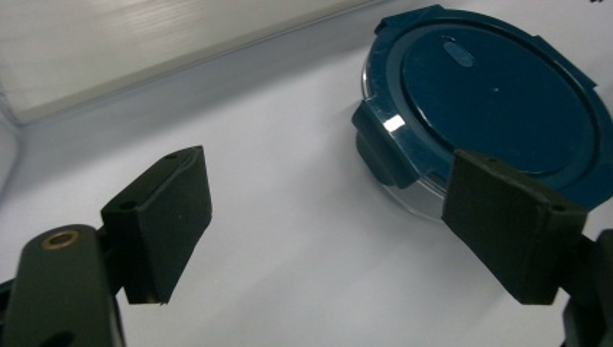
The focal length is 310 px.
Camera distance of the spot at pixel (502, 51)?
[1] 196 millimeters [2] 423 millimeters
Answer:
1
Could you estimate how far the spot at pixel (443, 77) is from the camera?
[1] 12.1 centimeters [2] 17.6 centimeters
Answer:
2
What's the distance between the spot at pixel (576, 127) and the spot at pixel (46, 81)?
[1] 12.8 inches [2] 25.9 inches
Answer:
1
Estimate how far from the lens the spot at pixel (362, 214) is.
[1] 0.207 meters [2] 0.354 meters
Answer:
1
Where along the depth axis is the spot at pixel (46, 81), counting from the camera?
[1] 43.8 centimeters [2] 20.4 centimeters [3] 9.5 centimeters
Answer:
2
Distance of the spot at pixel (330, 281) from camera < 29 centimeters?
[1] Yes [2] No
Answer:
1
